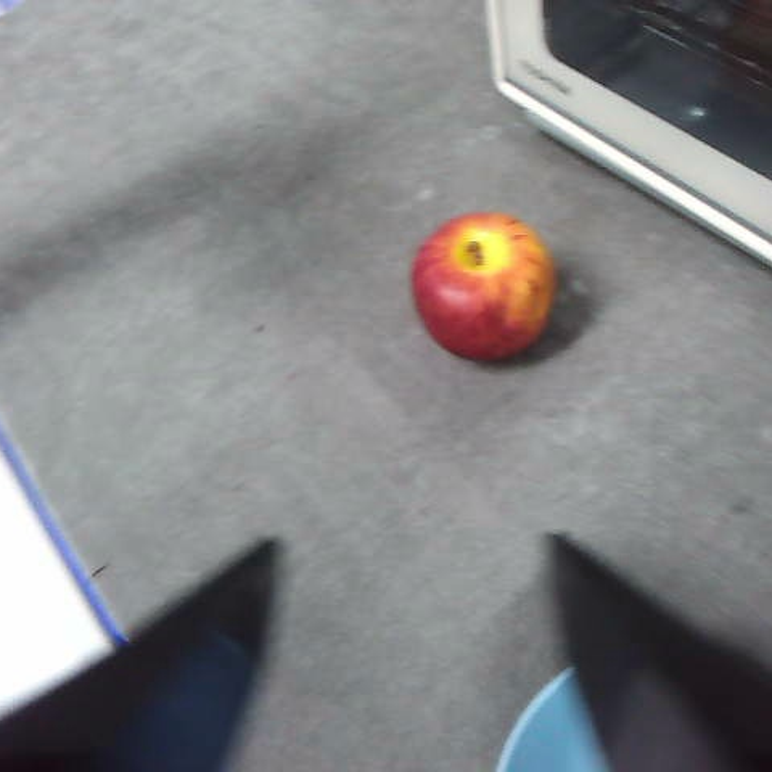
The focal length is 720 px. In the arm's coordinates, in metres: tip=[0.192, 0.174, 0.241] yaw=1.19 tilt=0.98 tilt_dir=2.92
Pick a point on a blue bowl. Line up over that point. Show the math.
Blue bowl: pixel (554, 739)
Going straight down, the gripper lands at: (509, 720)
Gap right in the picture ≈ 0.014 m
Gap up in the picture ≈ -0.004 m
Picture right, in the arm's axes = (cos(yaw), sin(yaw)) = (cos(1.19), sin(1.19)) = (0.372, 0.928)
Picture up, in the arm's axes = (-sin(yaw), cos(yaw)) = (-0.928, 0.372)
Move = gap right * picture right + gap up * picture up = 0.014 * (0.372, 0.928) + (-0.004) * (-0.928, 0.372) = (0.009, 0.012) m
Goal = tip + move = (0.192, 0.174) + (0.009, 0.012) = (0.201, 0.186) m
Distance to move = sqrt(0.009^2 + 0.012^2) = 0.015 m
Already lined up (within 0.02 m)? 0.015 < 0.02, so yes
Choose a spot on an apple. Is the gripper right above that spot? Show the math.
Apple: pixel (483, 269)
Going straight down, the gripper lands at: (509, 720)
Gap right in the picture ≈ 0.002 m
Gap up in the picture ≈ 0.197 m
Picture right, in the arm's axes = (cos(yaw), sin(yaw)) = (cos(1.19), sin(1.19)) = (0.372, 0.928)
Picture up, in the arm's axes = (-sin(yaw), cos(yaw)) = (-0.928, 0.372)
Move = gap right * picture right + gap up * picture up = 0.002 * (0.372, 0.928) + 0.197 * (-0.928, 0.372) = (-0.182, 0.075) m
Goal = tip + move = (0.192, 0.174) + (-0.182, 0.075) = (0.010, 0.249) m
Distance to move = sqrt((-0.182)^2 + 0.075^2) = 0.197 m
Lined up (within 0.02 m)? 0.197 >= 0.02, so no
